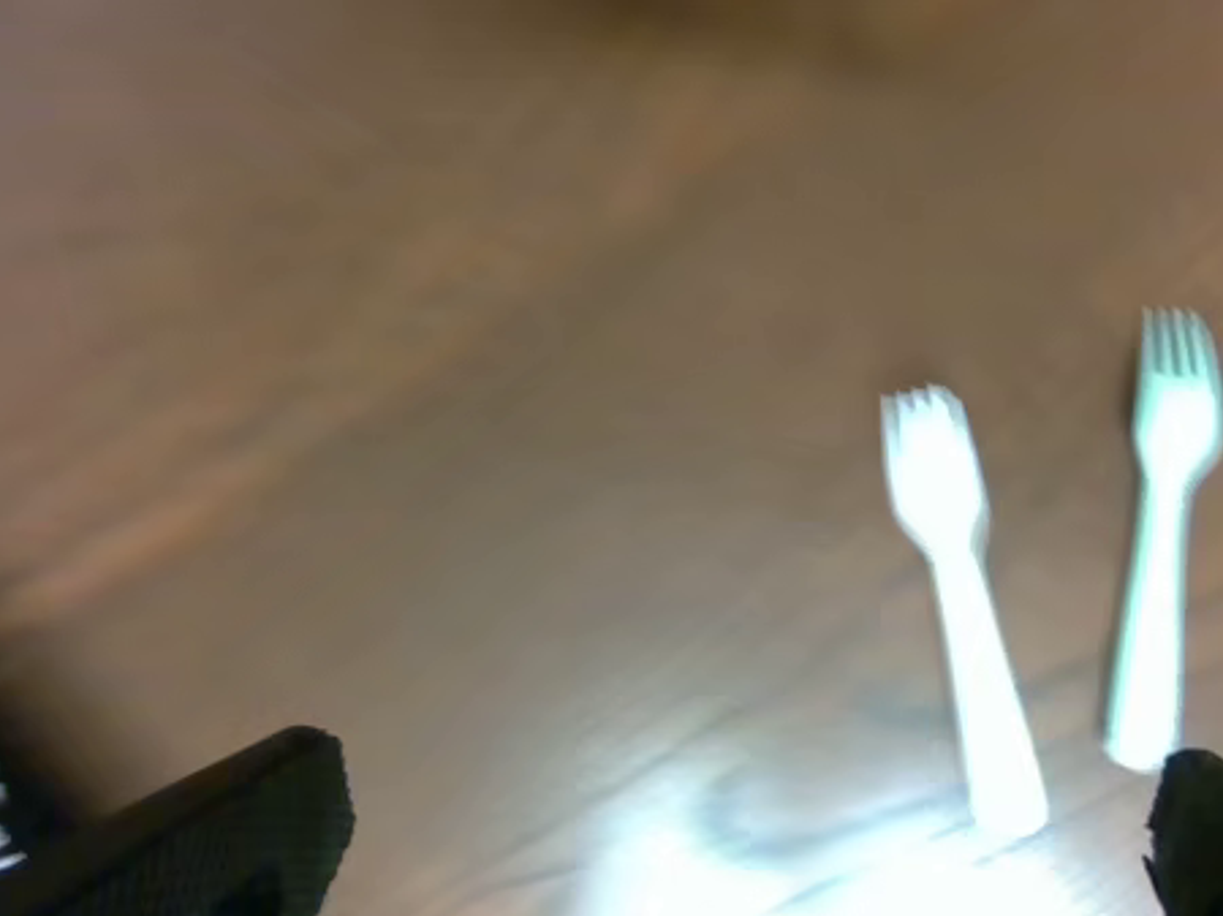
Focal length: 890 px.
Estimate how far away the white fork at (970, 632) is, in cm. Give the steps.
Physical size: about 16.3 cm
Edges: (914, 393), (1018, 835)
Apparent size = sqrt((1018 - 914)^2 + (835 - 393)^2) = 454 px
Depth = focal length * physical size / apparent size = 890 * 16.3 / 454 = 32.0 cm
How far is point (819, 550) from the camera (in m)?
0.31
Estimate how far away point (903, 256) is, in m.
0.29
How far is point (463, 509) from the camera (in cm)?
30.6
